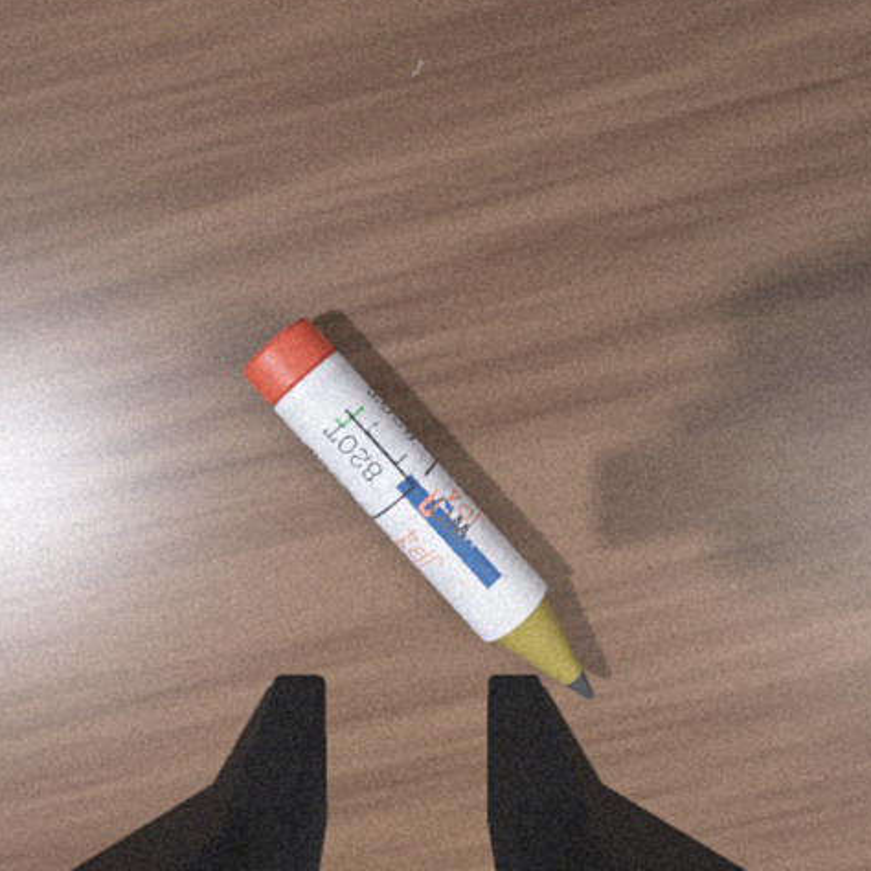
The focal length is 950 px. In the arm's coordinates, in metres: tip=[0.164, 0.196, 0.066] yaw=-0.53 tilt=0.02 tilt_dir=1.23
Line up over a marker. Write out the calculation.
Marker: pixel (412, 498)
Going straight down, the gripper lands at: (407, 564)
Offset right in the image ≈ 0.001 m
Offset up in the image ≈ 0.018 m
Image right, in the arm's axes = (cos(yaw), sin(yaw)) = (cos(-0.53), sin(-0.53)) = (0.863, -0.506)
Image up, in the arm's axes = (-sin(yaw), cos(yaw)) = (0.506, 0.863)
Move = offset right × image right + offset up × image up = 0.001 × (0.863, -0.506) + 0.018 × (0.506, 0.863) = (0.010, 0.015) m
Target = tip + move = (0.164, 0.196) + (0.010, 0.015) = (0.174, 0.211) m
Length of the move = √(0.010² + 0.015²) = 0.018 m
Lined up before the move (within 0.02 m)? 0.018 < 0.02, so yes
